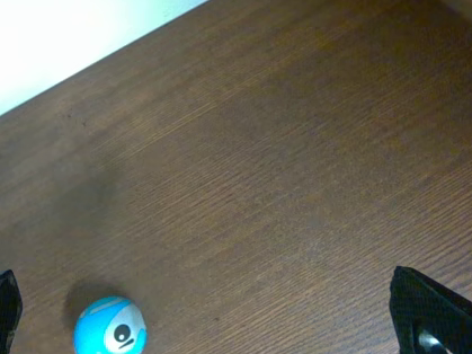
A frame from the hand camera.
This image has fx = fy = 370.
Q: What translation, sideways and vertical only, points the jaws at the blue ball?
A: left 65 millimeters, then down 170 millimeters
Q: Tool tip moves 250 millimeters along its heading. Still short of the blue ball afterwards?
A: no
